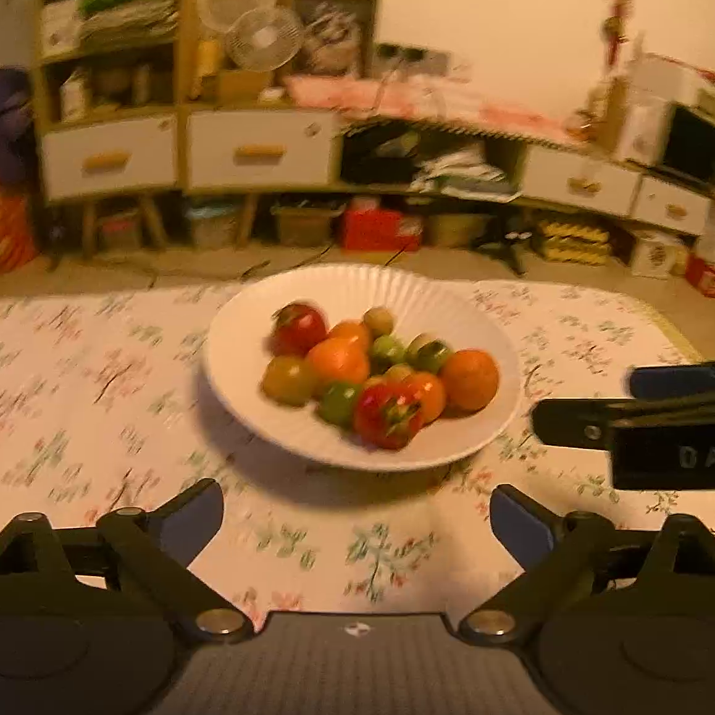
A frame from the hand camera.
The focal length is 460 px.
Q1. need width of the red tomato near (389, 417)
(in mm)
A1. 36

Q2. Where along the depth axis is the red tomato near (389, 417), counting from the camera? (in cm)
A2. 23.2

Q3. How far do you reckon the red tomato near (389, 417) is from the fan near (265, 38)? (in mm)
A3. 1154

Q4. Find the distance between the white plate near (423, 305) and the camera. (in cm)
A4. 36.6

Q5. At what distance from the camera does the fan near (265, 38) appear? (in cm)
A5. 91.7

